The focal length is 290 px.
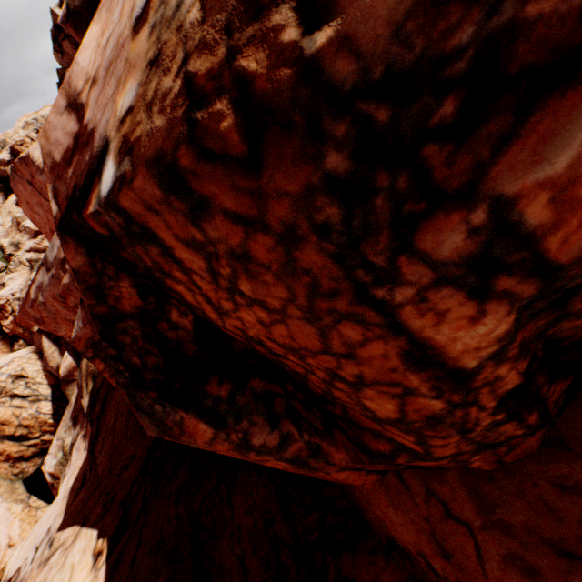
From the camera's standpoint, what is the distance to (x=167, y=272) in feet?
12.5

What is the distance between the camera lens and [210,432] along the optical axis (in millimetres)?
5211

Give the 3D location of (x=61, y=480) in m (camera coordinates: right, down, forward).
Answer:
(-14.46, 11.94, 18.33)

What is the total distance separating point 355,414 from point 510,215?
3.41 meters

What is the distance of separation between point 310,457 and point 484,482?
2583 millimetres

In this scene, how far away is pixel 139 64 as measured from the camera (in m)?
2.92

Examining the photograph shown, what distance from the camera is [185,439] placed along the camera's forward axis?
5.35m

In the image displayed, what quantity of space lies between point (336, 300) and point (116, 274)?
139 inches

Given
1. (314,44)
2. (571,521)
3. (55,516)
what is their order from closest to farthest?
(314,44) < (571,521) < (55,516)

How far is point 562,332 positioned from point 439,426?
5.27 feet

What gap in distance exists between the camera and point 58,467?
62.4ft

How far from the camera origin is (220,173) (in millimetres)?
2139

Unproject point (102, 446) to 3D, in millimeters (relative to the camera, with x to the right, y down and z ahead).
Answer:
(-8024, 6632, 12375)

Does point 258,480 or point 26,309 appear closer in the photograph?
point 258,480

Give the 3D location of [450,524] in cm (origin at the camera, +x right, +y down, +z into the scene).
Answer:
(248, 362, 452)

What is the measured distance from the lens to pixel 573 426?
12.8 feet

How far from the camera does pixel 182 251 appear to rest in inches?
127

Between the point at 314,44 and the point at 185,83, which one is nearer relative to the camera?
the point at 314,44

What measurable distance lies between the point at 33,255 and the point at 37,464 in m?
25.6

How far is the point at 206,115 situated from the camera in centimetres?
208

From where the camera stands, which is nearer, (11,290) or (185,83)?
(185,83)

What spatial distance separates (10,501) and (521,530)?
118ft

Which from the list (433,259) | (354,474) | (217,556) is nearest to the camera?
(433,259)
